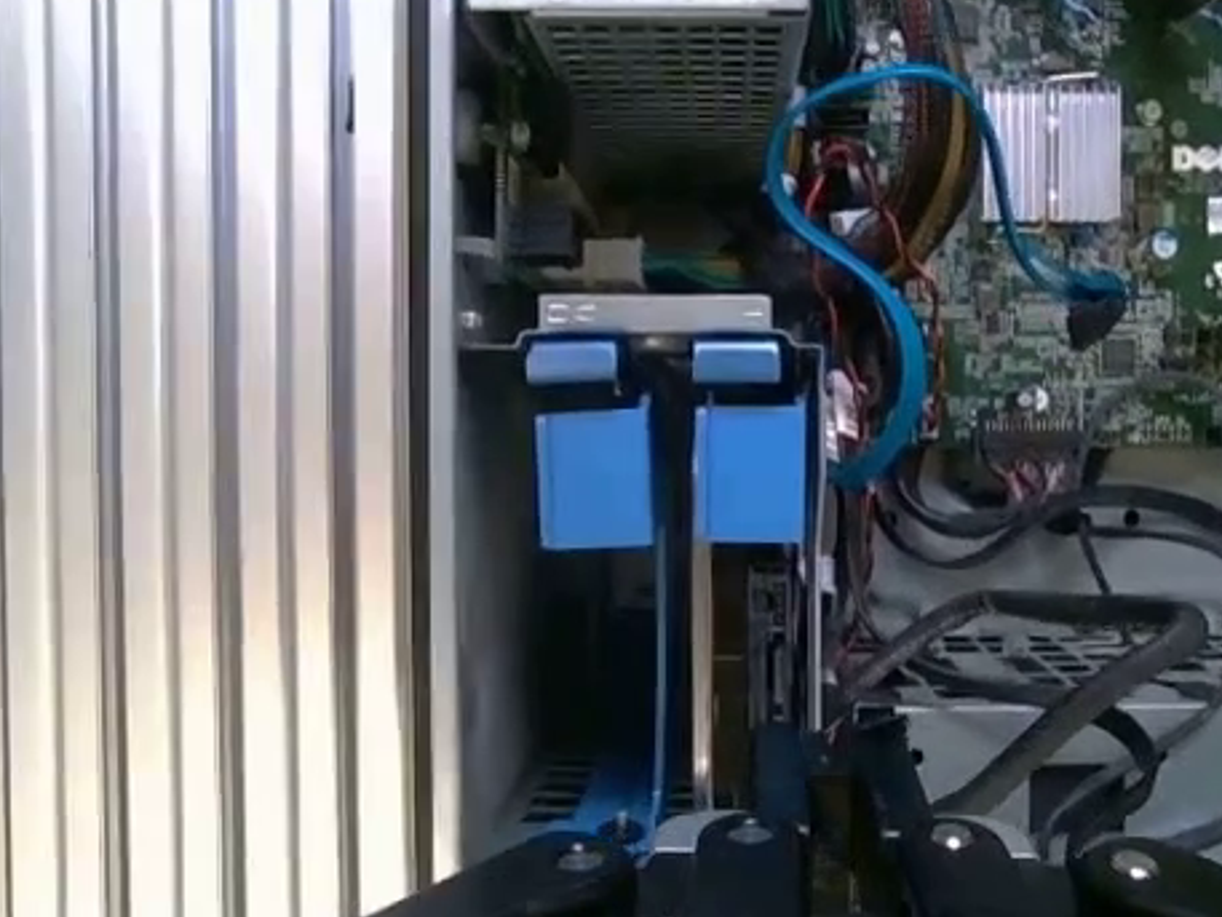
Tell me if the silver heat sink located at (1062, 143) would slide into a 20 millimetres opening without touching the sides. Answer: no
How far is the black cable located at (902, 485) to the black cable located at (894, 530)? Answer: 16 millimetres
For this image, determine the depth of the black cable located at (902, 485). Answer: 332 millimetres
